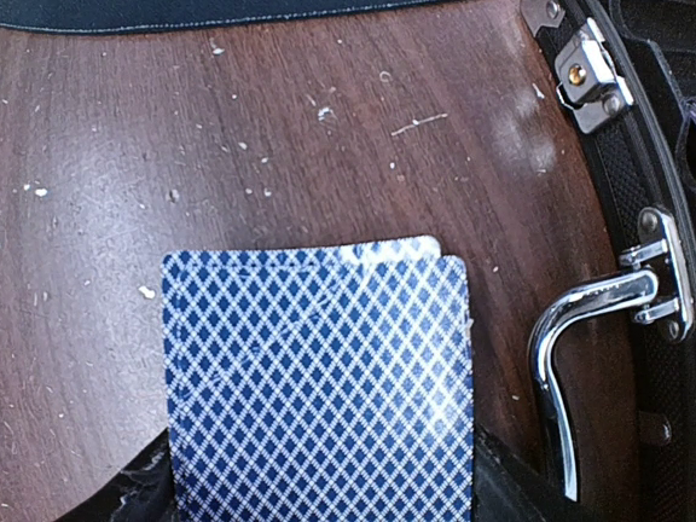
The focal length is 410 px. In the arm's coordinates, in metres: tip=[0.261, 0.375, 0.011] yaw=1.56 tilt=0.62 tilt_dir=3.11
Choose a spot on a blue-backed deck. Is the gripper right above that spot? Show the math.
Blue-backed deck: at (318, 390)
Where the gripper would land: (324, 449)
Error right in the image ~ -0.001 m
Error up in the image ~ 0.020 m
Image right, in the arm's axes = (cos(yaw), sin(yaw)) = (cos(1.56), sin(1.56)) = (0.011, 1.000)
Image up, in the arm's axes = (-sin(yaw), cos(yaw)) = (-1.000, 0.011)
Move = error right * image right + error up * image up = -0.001 * (0.011, 1.000) + 0.020 * (-1.000, 0.011) = (-0.020, -0.001) m
New position = tip + move = (0.261, 0.375) + (-0.020, -0.001) = (0.241, 0.374) m
Distance to move = sqrt((-0.020)**2 + (-0.001)**2) = 0.02002 m
Lined up (within 0.02 m)? 0.02002 >= 0.02, so no
